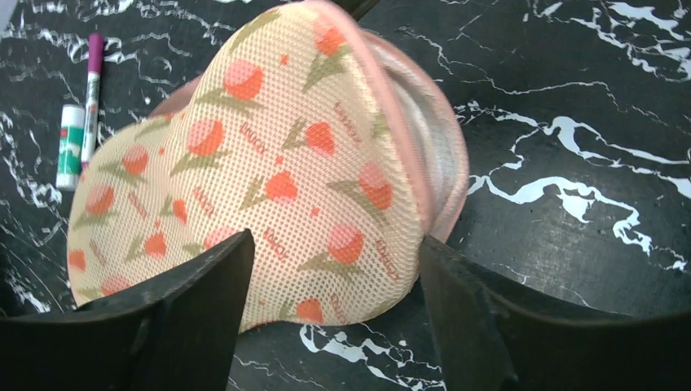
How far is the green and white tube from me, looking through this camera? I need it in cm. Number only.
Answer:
33.6
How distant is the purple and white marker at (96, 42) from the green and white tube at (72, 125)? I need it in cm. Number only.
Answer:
9.0
